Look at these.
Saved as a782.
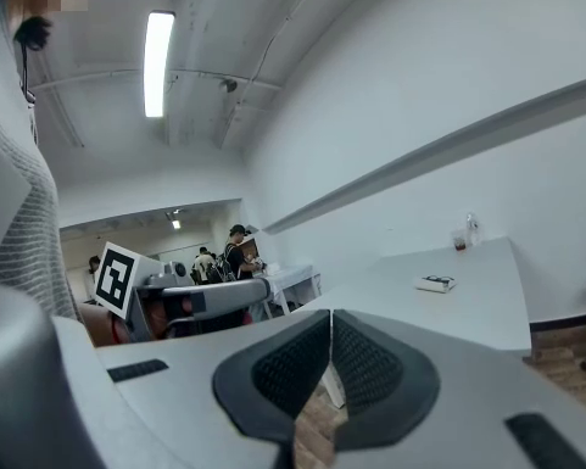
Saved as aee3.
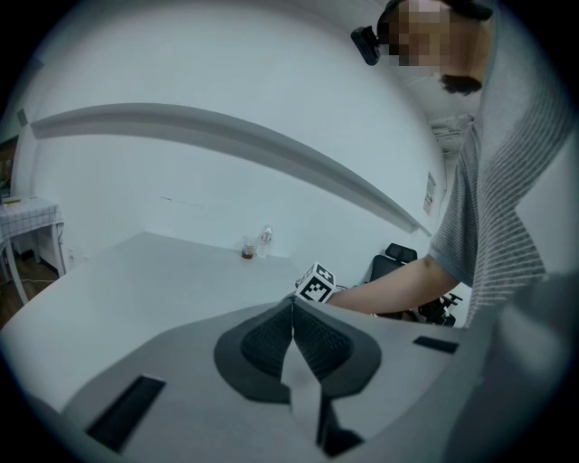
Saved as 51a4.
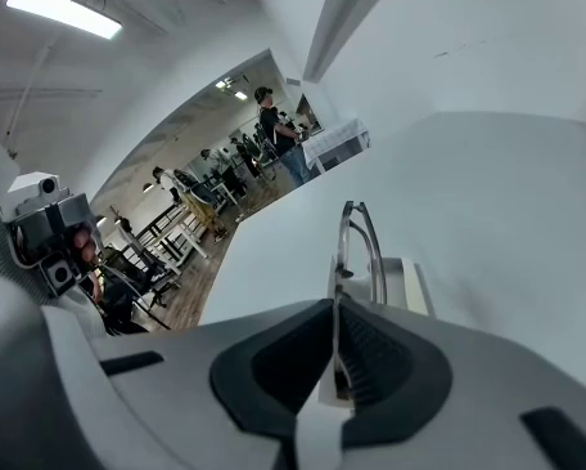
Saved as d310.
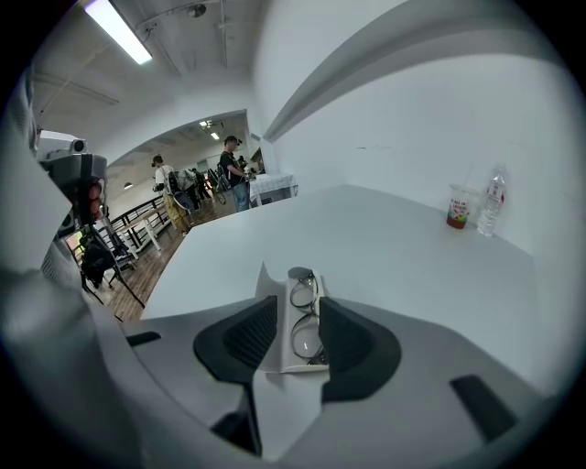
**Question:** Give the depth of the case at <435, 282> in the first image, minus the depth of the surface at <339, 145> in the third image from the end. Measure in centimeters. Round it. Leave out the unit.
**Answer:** -17

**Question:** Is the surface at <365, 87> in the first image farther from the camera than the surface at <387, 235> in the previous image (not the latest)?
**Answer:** Yes.

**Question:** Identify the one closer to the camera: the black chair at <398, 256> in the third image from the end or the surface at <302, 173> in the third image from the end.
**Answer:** surface at <302, 173> in the third image from the end

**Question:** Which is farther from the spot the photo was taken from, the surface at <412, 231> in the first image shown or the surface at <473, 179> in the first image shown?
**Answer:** surface at <412, 231> in the first image shown

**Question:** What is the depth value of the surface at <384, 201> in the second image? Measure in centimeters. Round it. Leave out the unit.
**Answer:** 114

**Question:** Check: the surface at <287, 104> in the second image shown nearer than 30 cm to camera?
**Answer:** No.

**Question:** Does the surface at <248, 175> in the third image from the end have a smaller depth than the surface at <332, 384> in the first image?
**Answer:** Yes.

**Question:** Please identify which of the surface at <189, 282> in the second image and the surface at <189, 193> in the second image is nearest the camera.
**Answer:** surface at <189, 282> in the second image

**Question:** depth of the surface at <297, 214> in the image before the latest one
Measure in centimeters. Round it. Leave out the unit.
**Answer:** 56

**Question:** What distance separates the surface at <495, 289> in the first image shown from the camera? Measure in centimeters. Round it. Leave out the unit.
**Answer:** 39

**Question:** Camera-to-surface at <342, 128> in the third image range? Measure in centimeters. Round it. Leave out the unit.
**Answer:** 158

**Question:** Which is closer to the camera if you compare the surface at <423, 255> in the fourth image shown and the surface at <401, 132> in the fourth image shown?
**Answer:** surface at <423, 255> in the fourth image shown

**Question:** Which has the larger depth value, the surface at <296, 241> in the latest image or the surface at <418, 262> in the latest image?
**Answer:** surface at <296, 241> in the latest image

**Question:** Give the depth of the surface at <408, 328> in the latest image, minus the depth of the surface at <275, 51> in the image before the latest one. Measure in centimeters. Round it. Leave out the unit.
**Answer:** -179

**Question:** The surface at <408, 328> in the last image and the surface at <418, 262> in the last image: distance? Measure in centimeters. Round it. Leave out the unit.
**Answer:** 16

